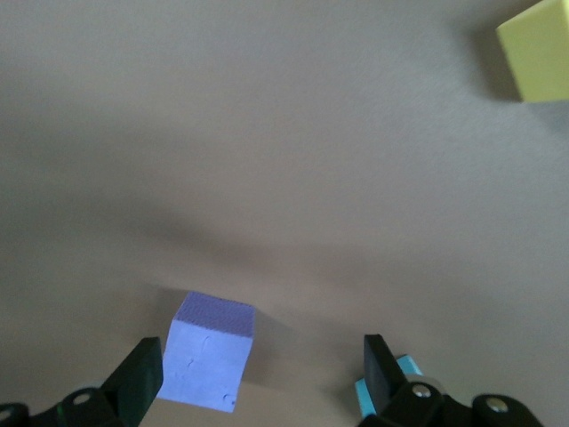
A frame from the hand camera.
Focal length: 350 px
### If a flashlight at the light purple block located at [212, 329] were aimed straight at the green block located at [534, 37], which way across the photo would its beam point, left or right?
Right.

### Which direction, right or left, do you sweep the green block located at [534, 37] to get it closer to the gripper, as the camera sees it?
Left.

